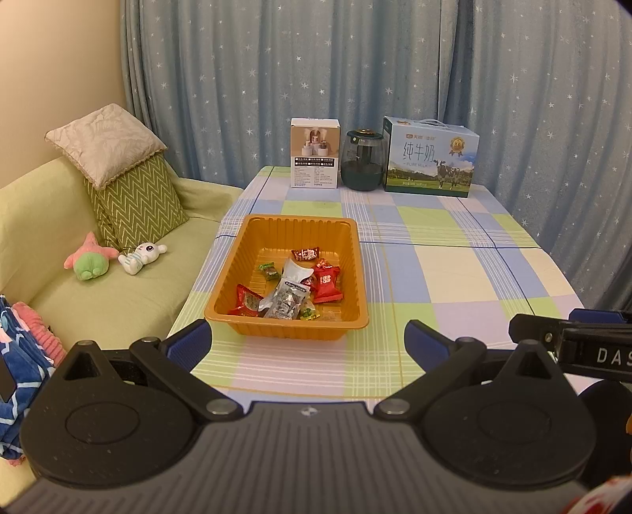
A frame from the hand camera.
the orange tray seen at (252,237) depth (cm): 56.5
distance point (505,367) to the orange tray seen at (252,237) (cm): 52.8
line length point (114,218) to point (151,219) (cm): 17.4
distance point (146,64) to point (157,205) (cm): 77.9
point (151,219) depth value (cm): 115.0
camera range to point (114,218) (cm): 103.1
